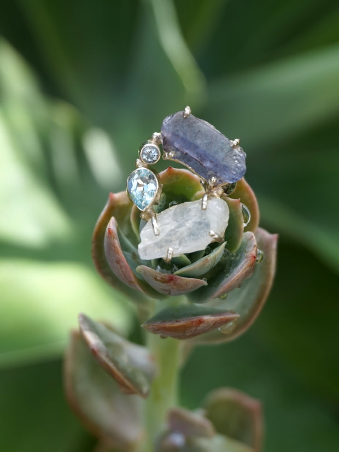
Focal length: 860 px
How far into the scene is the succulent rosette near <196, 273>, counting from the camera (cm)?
14.9 centimetres.
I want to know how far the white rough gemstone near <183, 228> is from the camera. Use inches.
5.9 inches.
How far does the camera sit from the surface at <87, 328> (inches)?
6.4 inches.
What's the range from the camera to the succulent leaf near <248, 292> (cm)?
16.8 centimetres.
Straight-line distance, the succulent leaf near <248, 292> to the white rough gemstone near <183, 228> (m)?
0.026 metres.
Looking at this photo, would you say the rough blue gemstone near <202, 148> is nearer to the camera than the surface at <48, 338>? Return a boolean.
True
